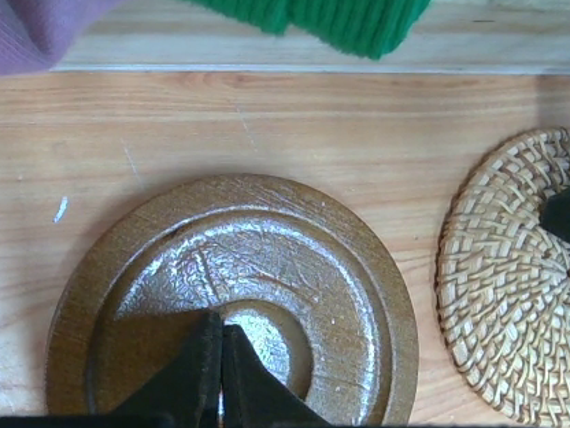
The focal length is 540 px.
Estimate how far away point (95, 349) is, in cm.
13.9
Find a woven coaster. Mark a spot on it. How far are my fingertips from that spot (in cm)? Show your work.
Where the fingertips would meet: pixel (220, 333), depth ≈ 14.9 cm
Woven coaster: pixel (548, 331), depth ≈ 18.6 cm
Ahead = object depth - fingertip depth = 18.6 - 14.9 = 3.7 cm
Right of the fingertips ≈ 11.5 cm
Down from the fingertips ≈ 0.4 cm
Straight-line distance = √(ahead² + right² + down²) = √(3.7² + 11.5² + 0.4²) = 12.1 cm
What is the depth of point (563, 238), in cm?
17.6
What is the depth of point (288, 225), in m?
0.152
